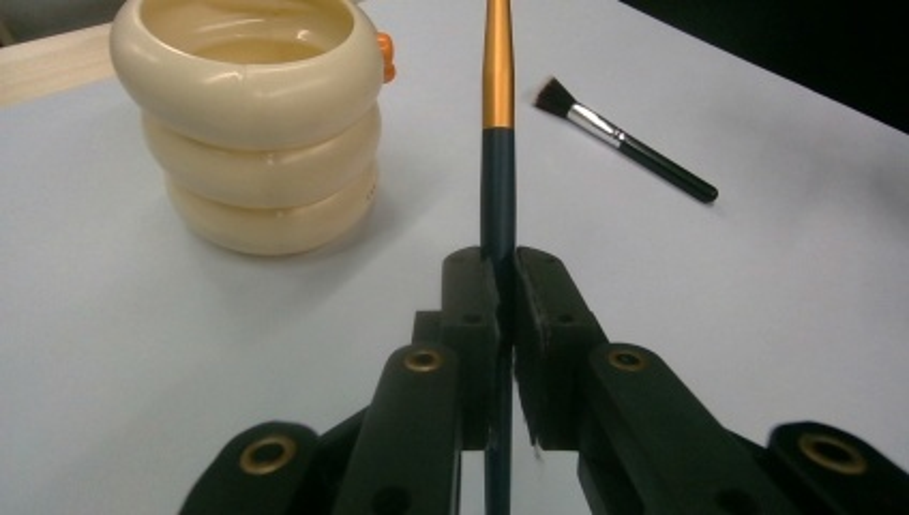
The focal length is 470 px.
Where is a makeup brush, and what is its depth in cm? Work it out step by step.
Position in the image: (556, 101)
Edge pixels: (543, 90), (708, 203)
Size in the image = √((708 − 543)² + (203 − 90)²) = 200 px
Real size ≈ 14.1 cm
Depth = focal length × real size ÷ size in the image = 470 × 14.1 ÷ 200 = 33.1 cm
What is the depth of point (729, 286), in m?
0.27
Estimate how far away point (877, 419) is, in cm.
23.4
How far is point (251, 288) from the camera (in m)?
0.22
